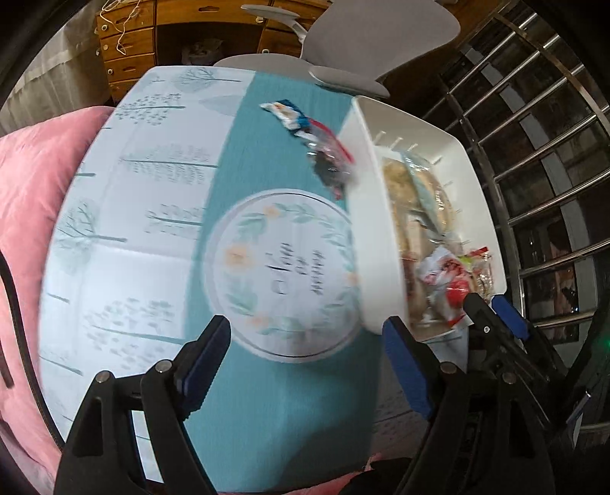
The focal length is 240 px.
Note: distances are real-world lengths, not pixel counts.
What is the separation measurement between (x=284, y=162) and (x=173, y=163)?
15.6 centimetres

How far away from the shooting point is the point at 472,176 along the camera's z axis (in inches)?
13.08

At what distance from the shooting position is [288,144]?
32.3 cm

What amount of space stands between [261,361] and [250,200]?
0.191 m

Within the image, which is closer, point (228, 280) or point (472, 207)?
point (228, 280)

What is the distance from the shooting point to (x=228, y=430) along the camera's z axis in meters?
0.200

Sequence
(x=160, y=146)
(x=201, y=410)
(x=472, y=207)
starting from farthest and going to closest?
(x=472, y=207) > (x=160, y=146) > (x=201, y=410)

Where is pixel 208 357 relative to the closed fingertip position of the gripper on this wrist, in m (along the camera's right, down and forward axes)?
(-0.038, 0.005, -0.047)

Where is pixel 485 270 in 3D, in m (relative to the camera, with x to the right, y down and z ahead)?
(0.305, 0.021, 0.307)

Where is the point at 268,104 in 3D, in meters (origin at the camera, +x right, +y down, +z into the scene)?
(-0.056, -0.246, 0.316)

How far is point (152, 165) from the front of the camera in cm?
25.0

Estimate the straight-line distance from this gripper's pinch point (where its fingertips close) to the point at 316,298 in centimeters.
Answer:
14.4

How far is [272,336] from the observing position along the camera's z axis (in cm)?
24.6

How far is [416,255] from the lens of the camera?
26.9cm

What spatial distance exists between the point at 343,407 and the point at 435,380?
0.231 metres

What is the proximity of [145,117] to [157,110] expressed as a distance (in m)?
0.023

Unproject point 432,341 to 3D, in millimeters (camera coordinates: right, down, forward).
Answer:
(204, 132, 315)

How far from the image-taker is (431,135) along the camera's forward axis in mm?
346

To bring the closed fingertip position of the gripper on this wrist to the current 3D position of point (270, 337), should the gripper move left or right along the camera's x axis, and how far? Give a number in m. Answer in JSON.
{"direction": "left", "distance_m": 0.036}

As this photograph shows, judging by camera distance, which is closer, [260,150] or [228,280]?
[228,280]

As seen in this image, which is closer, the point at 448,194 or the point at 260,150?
the point at 260,150

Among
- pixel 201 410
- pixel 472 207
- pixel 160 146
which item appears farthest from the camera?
pixel 472 207

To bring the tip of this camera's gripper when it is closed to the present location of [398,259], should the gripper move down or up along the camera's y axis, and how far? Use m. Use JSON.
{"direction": "up", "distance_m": 0.033}

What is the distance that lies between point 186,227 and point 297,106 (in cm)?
28.6

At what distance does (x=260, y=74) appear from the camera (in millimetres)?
356

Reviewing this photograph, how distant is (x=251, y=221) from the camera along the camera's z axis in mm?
274

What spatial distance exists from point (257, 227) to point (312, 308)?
0.116 meters
